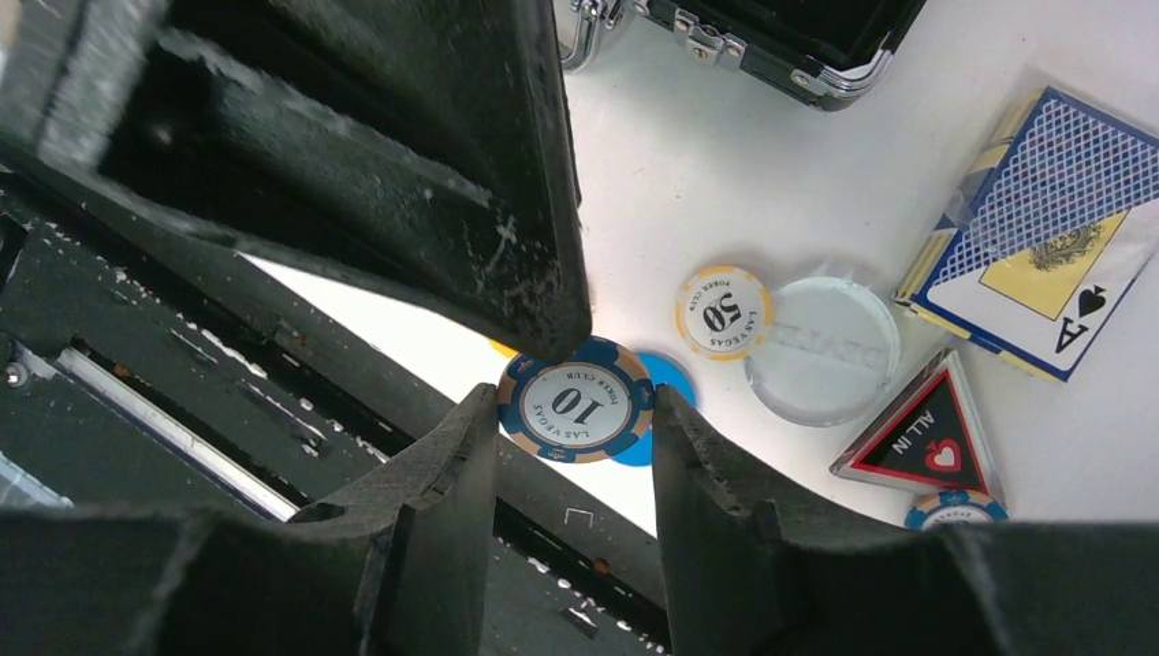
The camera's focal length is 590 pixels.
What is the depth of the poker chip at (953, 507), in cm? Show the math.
True size ~ 3.5 cm
Endpoints: (909, 512), (999, 503)
Size in pixels = sqrt((999 - 909)**2 + (512 - 503)**2) = 90 px
Distance from the camera = focal length * true size / size in pixels = 590 * 3.5 / 90 = 22.9 cm
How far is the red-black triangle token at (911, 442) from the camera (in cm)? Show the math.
True size ~ 6.2 cm
Endpoints: (831, 469), (977, 421)
Size in pixels = sqrt((977 - 831)**2 + (469 - 421)**2) = 154 px
Distance from the camera = focal length * true size / size in pixels = 590 * 6.2 / 154 = 23.8 cm
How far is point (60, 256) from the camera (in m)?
0.287
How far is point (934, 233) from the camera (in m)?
0.236
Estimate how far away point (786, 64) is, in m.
0.206
